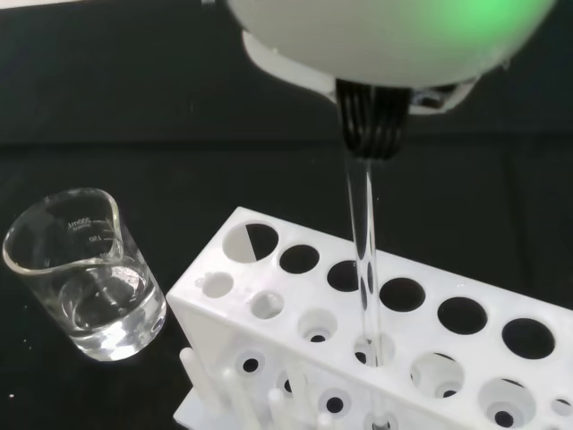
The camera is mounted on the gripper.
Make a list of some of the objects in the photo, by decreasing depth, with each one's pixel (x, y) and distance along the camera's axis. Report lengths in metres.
clear glass beaker: [72, 249]; 0.364 m
white test tube rack: [269, 312]; 0.276 m

